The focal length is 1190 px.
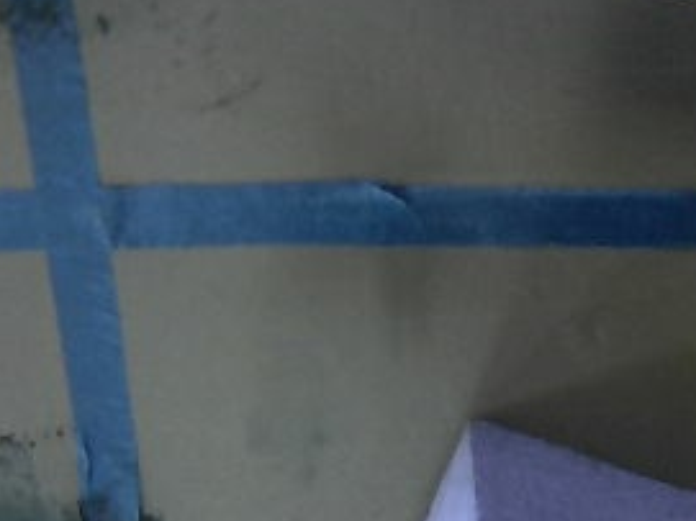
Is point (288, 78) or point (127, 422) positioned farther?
point (127, 422)

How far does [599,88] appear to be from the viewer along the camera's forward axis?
7.30 inches

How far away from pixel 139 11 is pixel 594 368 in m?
0.091

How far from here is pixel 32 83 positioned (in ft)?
0.639

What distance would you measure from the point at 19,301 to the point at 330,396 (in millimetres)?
53

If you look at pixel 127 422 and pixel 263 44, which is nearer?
pixel 263 44

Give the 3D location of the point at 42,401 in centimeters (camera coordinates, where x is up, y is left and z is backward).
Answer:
(-2.4, 5.1, -21.2)

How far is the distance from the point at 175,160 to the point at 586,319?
0.071m

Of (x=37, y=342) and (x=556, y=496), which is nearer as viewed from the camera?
(x=556, y=496)

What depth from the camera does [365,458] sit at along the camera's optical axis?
0.686 ft

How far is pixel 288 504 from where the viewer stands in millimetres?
214

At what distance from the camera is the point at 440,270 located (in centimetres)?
19.7

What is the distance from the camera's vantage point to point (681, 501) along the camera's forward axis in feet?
0.649

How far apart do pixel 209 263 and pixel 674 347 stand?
7.9 centimetres

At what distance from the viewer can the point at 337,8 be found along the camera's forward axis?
0.186 metres

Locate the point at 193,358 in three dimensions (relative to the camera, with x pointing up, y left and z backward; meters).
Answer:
(-0.017, 0.026, -0.207)

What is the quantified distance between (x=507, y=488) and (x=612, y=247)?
44 mm

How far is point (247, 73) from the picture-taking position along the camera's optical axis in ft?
0.625

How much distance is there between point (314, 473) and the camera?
0.211 meters

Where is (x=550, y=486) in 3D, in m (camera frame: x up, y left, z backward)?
(-0.036, -0.032, -0.188)

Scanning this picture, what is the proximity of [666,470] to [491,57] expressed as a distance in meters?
0.079
